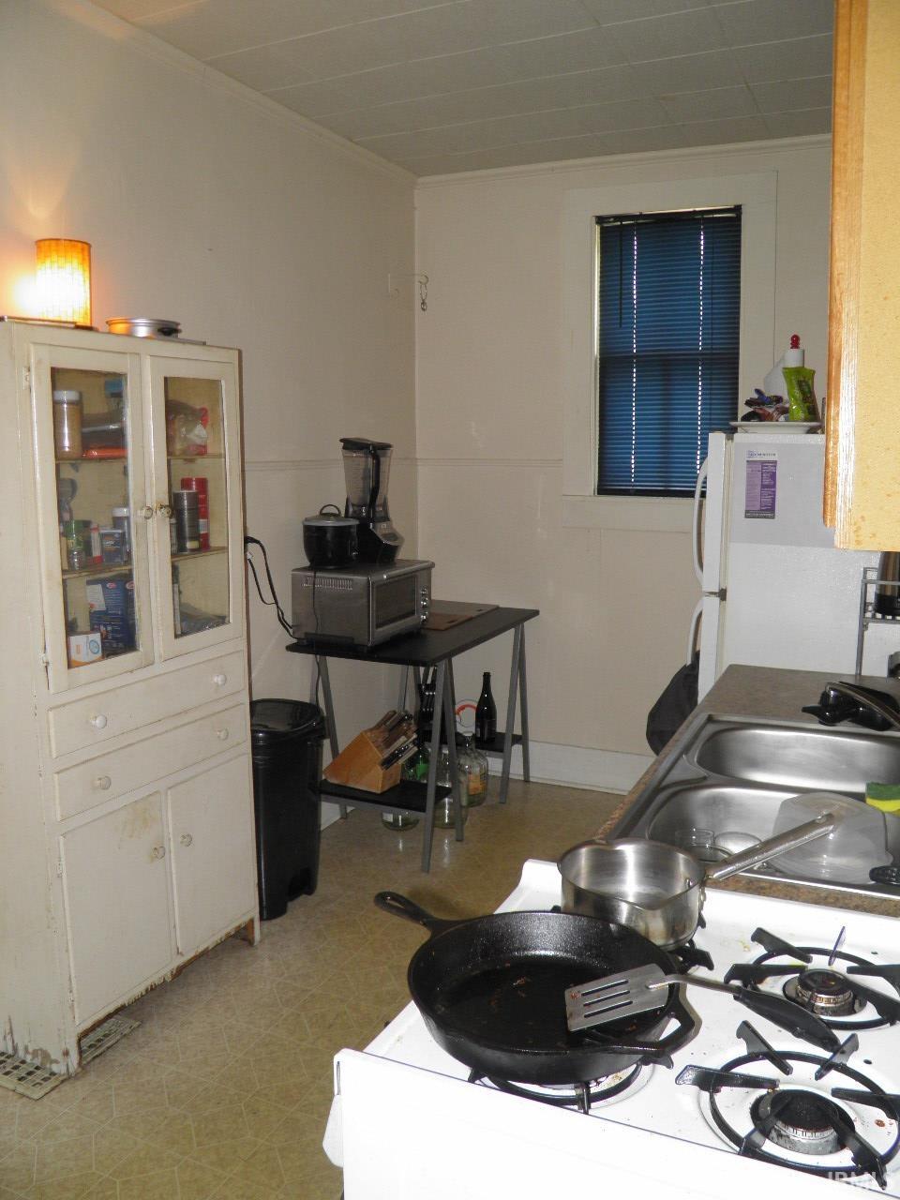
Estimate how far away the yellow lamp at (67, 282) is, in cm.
227.5
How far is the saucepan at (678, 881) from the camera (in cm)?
118.1
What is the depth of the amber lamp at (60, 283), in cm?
227.5
